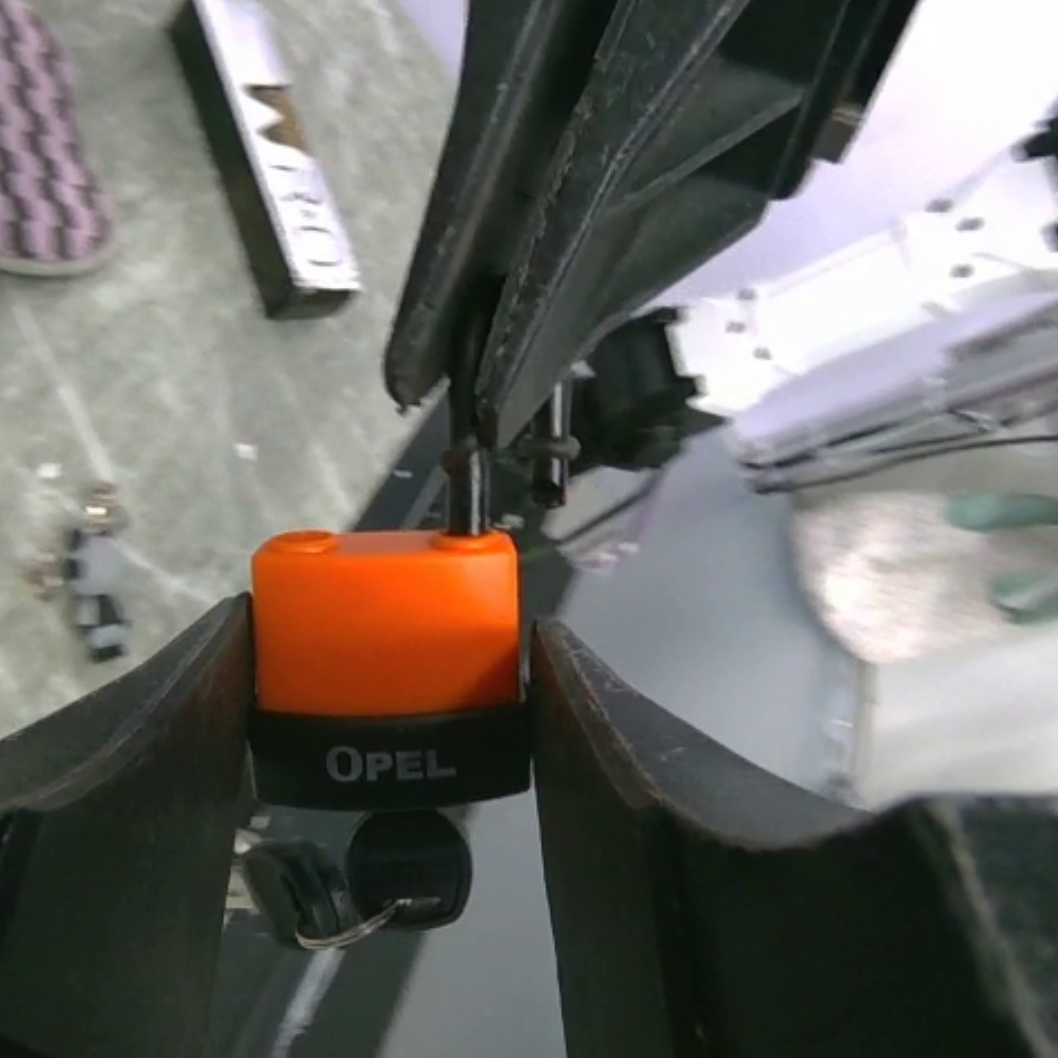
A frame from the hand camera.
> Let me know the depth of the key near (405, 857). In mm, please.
143 mm
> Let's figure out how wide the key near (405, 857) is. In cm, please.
2.1 cm
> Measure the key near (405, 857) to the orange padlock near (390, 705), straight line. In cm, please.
2.8 cm
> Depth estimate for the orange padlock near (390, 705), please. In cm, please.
13.4 cm
